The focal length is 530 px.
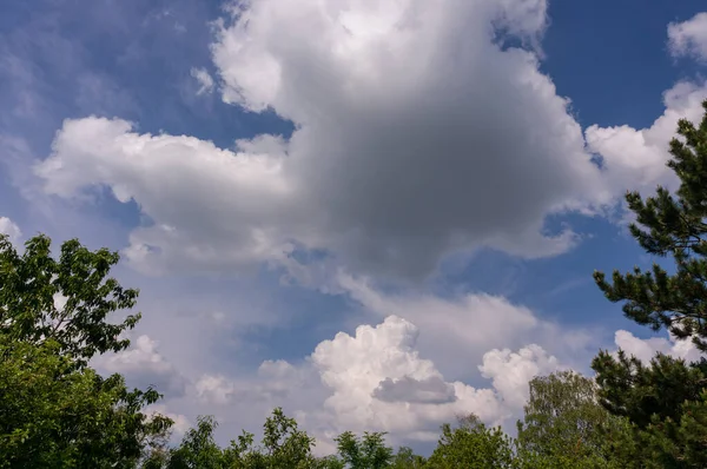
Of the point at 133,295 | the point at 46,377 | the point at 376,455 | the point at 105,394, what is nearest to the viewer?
the point at 46,377

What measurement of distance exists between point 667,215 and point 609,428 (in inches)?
353

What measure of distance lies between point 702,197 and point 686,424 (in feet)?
29.9

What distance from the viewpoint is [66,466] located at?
1867cm

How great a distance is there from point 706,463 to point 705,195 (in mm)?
9968

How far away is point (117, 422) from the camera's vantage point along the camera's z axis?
23828 mm

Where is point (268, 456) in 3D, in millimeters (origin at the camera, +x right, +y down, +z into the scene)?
(-4091, 10636, 25266)

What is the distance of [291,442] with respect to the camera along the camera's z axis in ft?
84.0

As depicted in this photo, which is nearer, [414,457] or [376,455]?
[414,457]

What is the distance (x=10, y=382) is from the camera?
16.8m

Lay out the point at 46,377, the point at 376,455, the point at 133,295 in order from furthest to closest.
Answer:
the point at 376,455 → the point at 133,295 → the point at 46,377

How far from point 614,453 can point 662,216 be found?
9.66m

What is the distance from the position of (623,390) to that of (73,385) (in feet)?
70.7

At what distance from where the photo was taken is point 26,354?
1912 centimetres

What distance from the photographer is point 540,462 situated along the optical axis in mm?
19828

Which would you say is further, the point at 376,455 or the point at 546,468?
the point at 376,455

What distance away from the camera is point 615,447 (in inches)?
766

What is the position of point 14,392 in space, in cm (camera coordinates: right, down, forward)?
(-1099, 514, 1711)

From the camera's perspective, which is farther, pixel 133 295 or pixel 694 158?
pixel 133 295

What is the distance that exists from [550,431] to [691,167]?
42.1 meters

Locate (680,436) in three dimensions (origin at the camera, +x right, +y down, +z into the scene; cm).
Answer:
(1044, 645, 1684)

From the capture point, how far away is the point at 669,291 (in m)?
20.6

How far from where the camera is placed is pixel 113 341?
2681 cm
